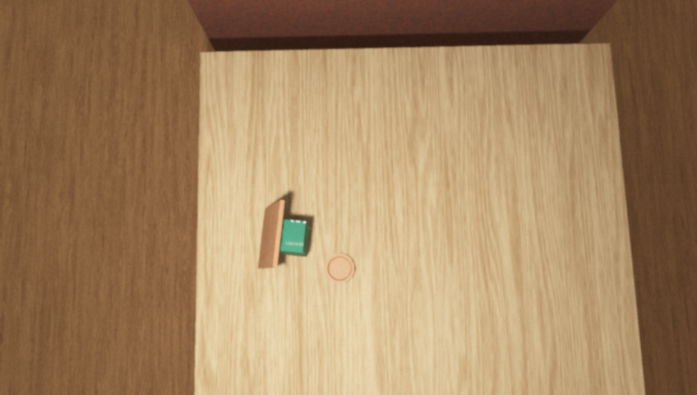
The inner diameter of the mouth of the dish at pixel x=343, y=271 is 0.045 meters.
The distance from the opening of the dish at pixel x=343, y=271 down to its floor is 0.009 meters.
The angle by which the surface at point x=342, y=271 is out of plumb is 90 degrees.
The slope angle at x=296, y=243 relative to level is 0 degrees.
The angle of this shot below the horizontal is 80 degrees.
